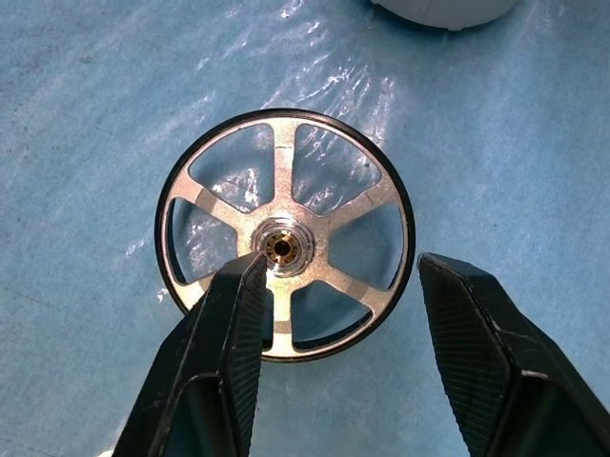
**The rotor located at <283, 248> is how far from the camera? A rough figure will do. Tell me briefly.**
From the lens, the rotor located at <283, 248> is about 12 centimetres away.

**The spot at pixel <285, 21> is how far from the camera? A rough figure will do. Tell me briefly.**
From the lens, the spot at pixel <285, 21> is about 15 centimetres away.

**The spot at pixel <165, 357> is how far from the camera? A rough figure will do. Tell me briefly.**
From the lens, the spot at pixel <165, 357> is about 6 centimetres away.

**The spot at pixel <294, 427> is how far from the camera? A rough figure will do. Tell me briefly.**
From the lens, the spot at pixel <294, 427> is about 13 centimetres away.

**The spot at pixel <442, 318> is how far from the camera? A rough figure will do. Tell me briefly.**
From the lens, the spot at pixel <442, 318> is about 9 centimetres away.

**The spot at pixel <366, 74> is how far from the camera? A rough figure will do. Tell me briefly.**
From the lens, the spot at pixel <366, 74> is about 15 centimetres away.

